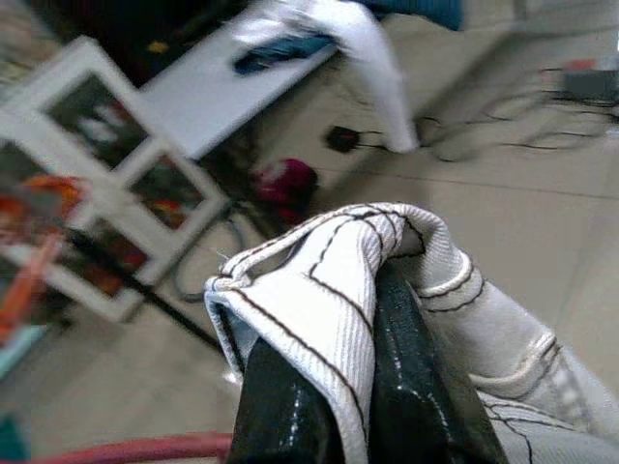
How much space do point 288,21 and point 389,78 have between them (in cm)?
24.8

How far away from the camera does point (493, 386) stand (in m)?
0.104

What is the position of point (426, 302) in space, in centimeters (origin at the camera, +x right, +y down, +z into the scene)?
(2.9, 1.9, 9.8)

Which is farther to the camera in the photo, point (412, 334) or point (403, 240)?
point (403, 240)

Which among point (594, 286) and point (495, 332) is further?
point (594, 286)

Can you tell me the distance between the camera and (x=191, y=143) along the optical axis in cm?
74.9

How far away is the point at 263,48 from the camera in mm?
823

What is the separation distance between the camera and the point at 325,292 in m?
0.064

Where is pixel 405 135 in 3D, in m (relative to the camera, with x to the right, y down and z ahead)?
(0.208, -0.199, 0.837)

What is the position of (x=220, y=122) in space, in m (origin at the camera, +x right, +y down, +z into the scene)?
(-0.175, -0.206, 0.758)

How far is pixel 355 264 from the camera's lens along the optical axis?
7.1cm

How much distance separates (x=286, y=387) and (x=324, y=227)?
0.036 meters

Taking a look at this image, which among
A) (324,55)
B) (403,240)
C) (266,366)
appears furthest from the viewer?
(324,55)

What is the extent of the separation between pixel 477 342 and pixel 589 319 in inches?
38.22

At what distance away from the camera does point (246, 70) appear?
858 millimetres

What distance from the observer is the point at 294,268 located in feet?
0.232

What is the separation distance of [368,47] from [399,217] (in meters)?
0.710

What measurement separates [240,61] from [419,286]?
2.820 ft

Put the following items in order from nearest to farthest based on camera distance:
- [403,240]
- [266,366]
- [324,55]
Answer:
1. [266,366]
2. [403,240]
3. [324,55]

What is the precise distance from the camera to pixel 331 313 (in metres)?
0.061

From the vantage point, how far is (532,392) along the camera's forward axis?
4.12 inches

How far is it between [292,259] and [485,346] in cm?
6.2

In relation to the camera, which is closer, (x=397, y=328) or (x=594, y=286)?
(x=397, y=328)
